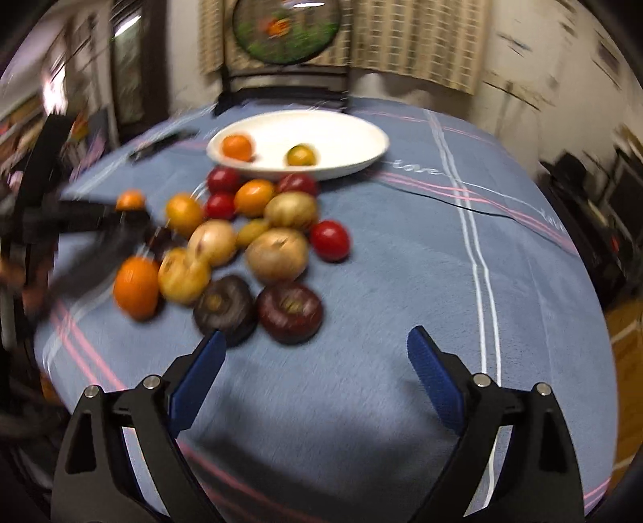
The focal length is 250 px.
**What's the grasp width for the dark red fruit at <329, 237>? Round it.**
Around 3 centimetres.

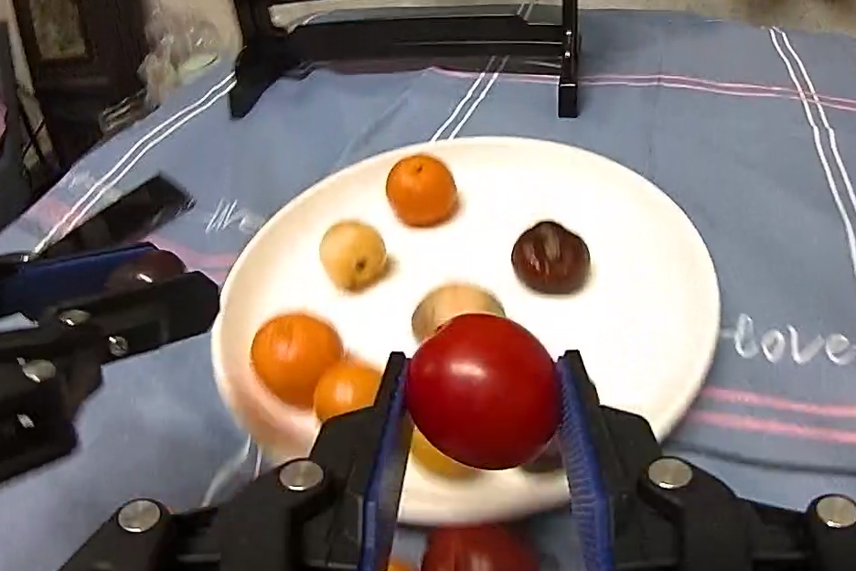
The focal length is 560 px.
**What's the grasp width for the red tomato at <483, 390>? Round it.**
Around 3 centimetres.

